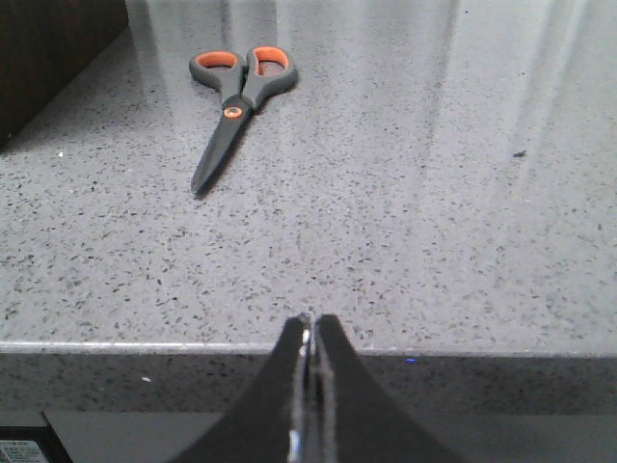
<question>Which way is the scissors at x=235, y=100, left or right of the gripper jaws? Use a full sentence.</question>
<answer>For alignment with the scissors at x=235, y=100, the direction of travel is left.</answer>
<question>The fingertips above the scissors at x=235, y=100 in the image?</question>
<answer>No.</answer>
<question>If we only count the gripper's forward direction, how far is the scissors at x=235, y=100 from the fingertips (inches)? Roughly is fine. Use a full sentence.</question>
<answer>The fingertips would come level with the scissors at x=235, y=100 after a forward move of 8 inches.</answer>
